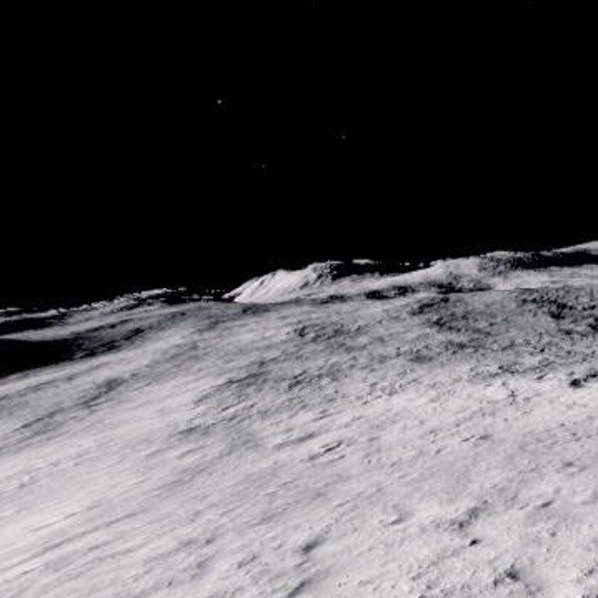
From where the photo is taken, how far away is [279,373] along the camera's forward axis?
2170 inches

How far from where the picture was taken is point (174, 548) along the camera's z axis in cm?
1193

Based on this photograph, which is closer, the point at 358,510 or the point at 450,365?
the point at 358,510

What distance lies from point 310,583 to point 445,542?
2365 millimetres

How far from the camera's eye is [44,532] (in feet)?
58.0

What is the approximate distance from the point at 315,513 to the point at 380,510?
156 centimetres

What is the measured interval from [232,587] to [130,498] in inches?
462

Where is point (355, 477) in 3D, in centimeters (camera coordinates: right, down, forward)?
(153, 493, 1501)

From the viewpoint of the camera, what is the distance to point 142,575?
10.6 metres

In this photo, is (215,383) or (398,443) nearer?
(398,443)

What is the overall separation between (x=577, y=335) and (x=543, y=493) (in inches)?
1971

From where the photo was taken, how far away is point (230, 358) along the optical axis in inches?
2758

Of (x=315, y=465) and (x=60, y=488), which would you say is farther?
(x=60, y=488)

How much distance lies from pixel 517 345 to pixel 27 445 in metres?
45.3

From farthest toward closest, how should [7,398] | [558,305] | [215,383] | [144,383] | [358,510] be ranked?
1. [558,305]
2. [7,398]
3. [144,383]
4. [215,383]
5. [358,510]

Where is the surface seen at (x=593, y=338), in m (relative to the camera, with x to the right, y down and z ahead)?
(28.04, 3.89, 52.26)

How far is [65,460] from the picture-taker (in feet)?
117

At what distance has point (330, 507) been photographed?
12546 millimetres

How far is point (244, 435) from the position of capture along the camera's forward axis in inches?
1143

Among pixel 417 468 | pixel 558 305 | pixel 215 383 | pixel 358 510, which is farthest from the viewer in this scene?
pixel 558 305

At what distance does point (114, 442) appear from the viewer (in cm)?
3799

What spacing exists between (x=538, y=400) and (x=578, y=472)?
11663mm

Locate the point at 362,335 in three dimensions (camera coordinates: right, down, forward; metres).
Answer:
(8.39, 5.07, 72.52)
